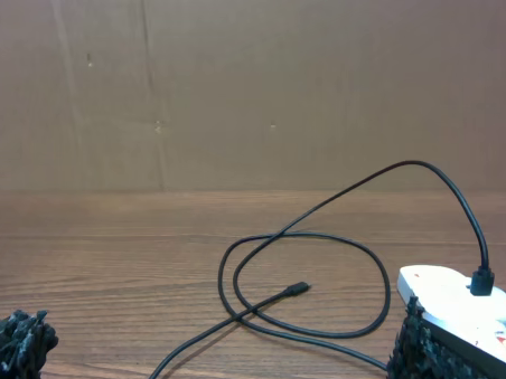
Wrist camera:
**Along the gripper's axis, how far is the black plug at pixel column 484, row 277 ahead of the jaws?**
~6.3 inches

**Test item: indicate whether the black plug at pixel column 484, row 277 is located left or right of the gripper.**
right

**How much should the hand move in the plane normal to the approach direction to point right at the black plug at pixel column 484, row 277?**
8.0 inches to the right and 3.9 inches down

